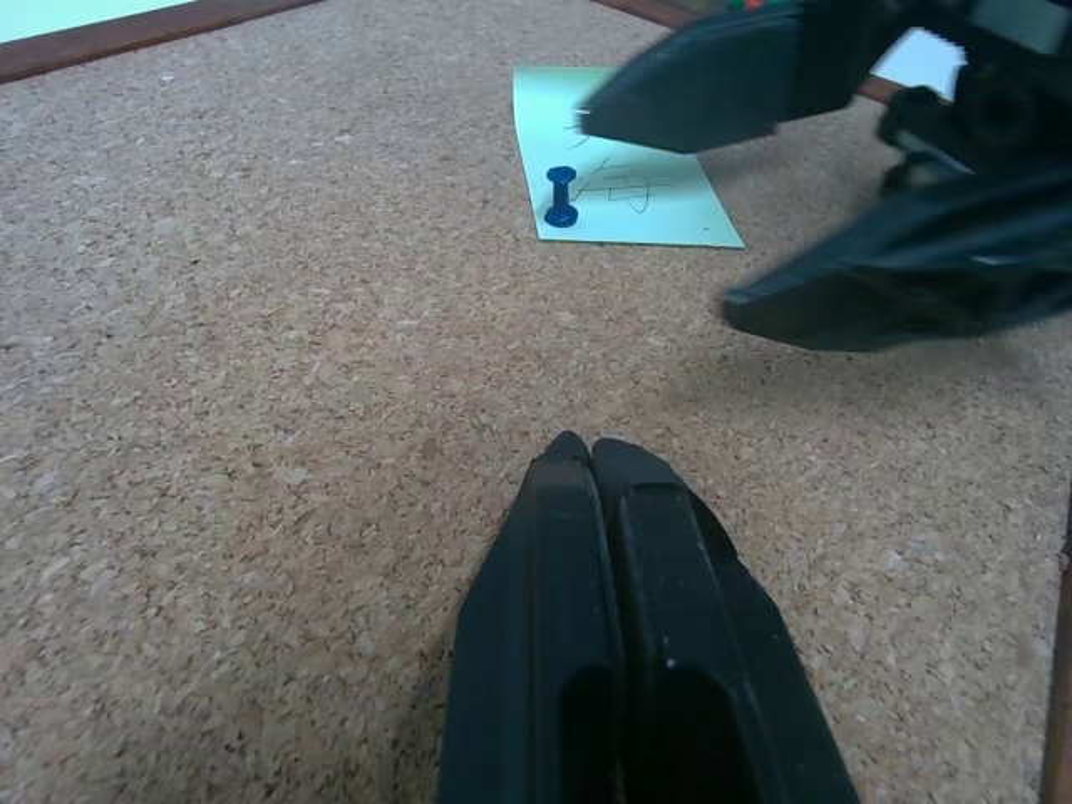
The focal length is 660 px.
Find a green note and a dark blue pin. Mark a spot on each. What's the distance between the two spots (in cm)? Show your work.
Green note: at (633, 193), depth ≈ 17.3 cm
Dark blue pin: at (560, 216), depth ≈ 15.7 cm
Gap in the image plane ≈ 2.3 cm
Depth gap = 17.3 − 15.7 = 1.6 cm
Straight-line distance = √(gap in the image plane² + depth gap²) = √(2.3² + 1.6²) = 2.8 cm
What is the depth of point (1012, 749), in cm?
8.9
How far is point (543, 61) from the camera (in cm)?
22.4
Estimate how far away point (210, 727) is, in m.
0.079
